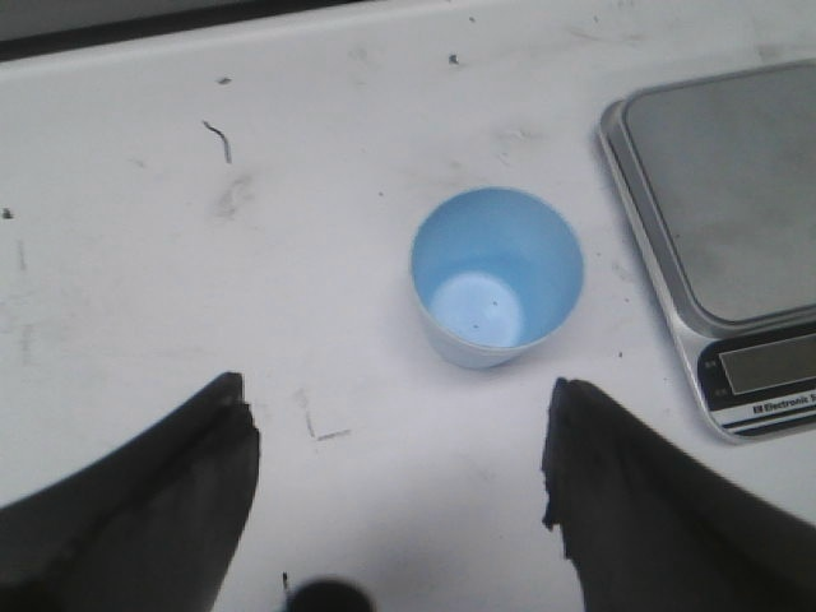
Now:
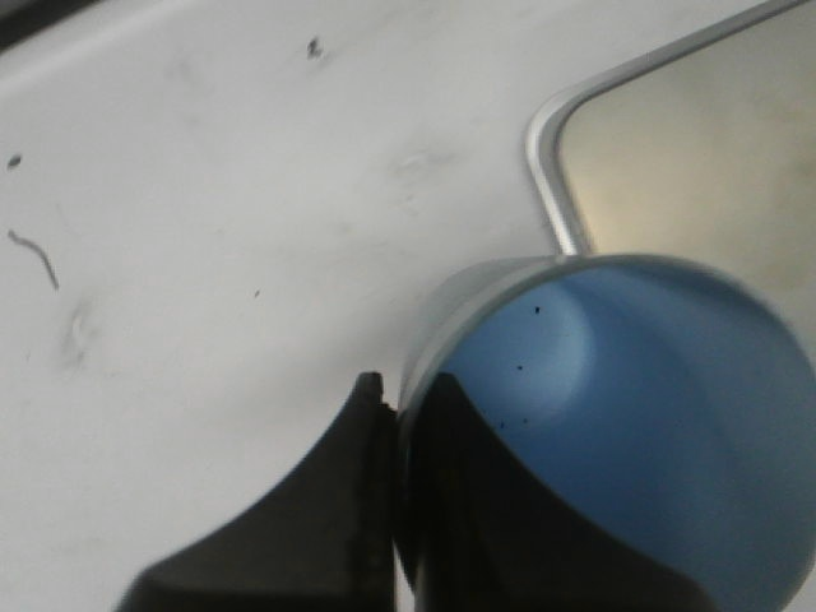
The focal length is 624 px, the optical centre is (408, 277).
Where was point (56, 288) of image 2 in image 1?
[228, 163]
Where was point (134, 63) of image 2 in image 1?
[329, 41]
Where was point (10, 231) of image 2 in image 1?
[204, 121]
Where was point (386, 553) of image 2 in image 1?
on the gripper
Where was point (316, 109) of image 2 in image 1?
[448, 90]
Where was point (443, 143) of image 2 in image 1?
[533, 126]
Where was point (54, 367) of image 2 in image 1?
[208, 215]
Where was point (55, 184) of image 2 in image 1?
[250, 99]
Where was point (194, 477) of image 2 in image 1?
[297, 315]
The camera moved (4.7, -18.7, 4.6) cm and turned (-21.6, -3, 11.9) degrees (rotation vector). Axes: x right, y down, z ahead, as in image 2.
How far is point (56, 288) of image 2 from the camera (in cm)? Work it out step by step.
In image 1: (228, 163)
Lens distortion: small
With the camera's turn undone = (228, 163) rotated by (21.6, 3, -11.9) degrees = (192, -61)
Parallax in y = -61 - 288 = -349 px
Pixels from centre = -61 - 277 = -338 px
Depth = (focal length · move down - pixels from centre · move ahead) / parallax = (624 · (-18.7) - (-338) · 4.6) / (-349) = (-11668.8 - (-1554.8)) / (-349) = -10114 / (-349) = 29.0 cm
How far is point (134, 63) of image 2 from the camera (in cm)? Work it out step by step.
In image 1: (329, 41)
Lens distortion: small
With the camera's turn undone = (329, 41) rotated by (21.6, 3, -11.9) degrees = (259, -259)
Parallax in y = -259 - 63 = -322 px
Pixels from centre = -259 - 277 = -536 px
Depth = (focal length · move down - pixels from centre · move ahead) / parallax = (624 · (-18.7) - (-536) · 4.6) / (-322) = (-11668.8 - (-2465.6)) / (-322) = -9203.2 / (-322) = 28.6 cm
